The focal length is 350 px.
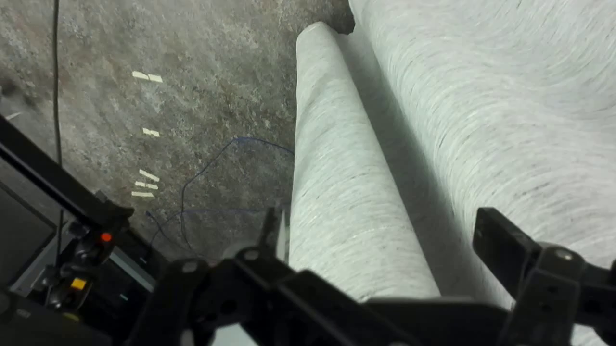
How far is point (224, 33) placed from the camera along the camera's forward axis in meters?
1.50

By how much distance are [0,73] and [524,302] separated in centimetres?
219.9

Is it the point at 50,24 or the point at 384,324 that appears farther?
the point at 50,24

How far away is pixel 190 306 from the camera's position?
9.3 centimetres

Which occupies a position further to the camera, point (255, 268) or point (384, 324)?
point (255, 268)

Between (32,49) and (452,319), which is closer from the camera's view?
(452,319)

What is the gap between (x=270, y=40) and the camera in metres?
1.50

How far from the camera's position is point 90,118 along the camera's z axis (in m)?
1.76

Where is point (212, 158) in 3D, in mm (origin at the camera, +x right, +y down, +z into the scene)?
(-514, -81, 1866)

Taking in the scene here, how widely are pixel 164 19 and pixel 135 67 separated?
27.5 centimetres

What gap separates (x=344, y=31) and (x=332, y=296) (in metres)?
1.52

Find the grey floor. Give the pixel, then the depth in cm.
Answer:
(216, 71), 159.5 cm

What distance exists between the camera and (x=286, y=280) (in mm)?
96

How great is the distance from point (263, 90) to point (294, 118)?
0.650ft

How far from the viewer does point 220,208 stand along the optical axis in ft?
6.76

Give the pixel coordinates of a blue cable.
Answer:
[211, 162]

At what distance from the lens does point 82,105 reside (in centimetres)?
172.1

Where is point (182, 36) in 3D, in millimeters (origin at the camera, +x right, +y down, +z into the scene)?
(-545, -588, 1515)

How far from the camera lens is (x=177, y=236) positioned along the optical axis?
7.240 feet
